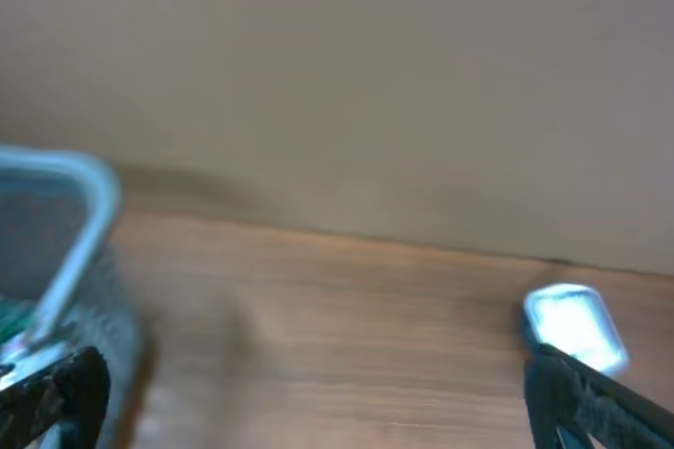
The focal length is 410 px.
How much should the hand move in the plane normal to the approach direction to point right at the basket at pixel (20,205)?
left: 28.6 centimetres / down: 7.9 centimetres

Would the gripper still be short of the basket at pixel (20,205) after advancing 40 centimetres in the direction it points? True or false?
false

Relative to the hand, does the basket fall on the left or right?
left

